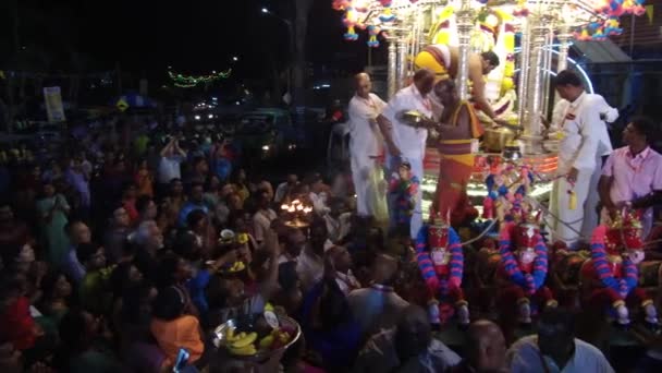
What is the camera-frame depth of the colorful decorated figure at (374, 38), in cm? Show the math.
Edge pixels: (373, 25), (373, 47)
True span across the view ≈ 33.6 cm
Span in pixels = 47 - 25 = 22 px
Focal length ≈ 620 px
Depth = focal length * true span / span in pixels = 620 * 33.6 / 22 = 946.9 cm
